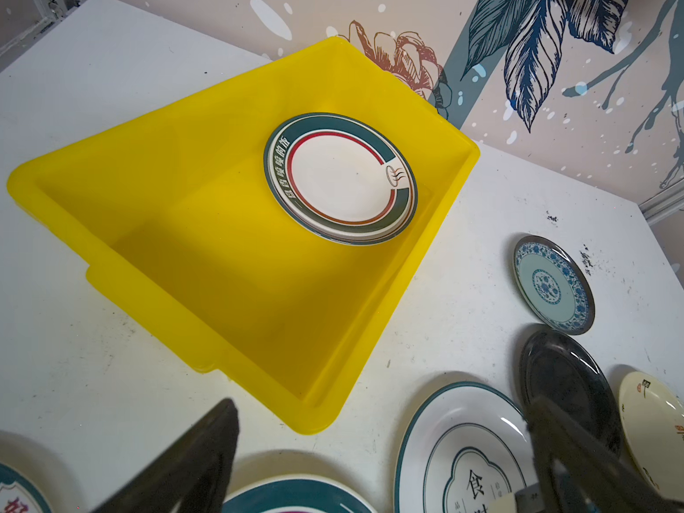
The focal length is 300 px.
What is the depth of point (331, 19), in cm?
45.1
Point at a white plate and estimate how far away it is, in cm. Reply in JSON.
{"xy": [467, 451], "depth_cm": 29.2}
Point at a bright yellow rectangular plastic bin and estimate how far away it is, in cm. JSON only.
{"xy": [267, 302], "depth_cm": 29.1}
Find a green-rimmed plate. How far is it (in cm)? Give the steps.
Position in the image: (341, 180)
Edges: (273, 133), (408, 223)
Apparent size = sqrt((408 - 273)**2 + (223 - 133)**2) = 162 px
True size ~ 19.2 cm
Distance = focal length * true size / apparent size = 300 * 19.2 / 162 = 35.6 cm
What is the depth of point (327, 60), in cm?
40.4
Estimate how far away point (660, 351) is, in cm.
49.3
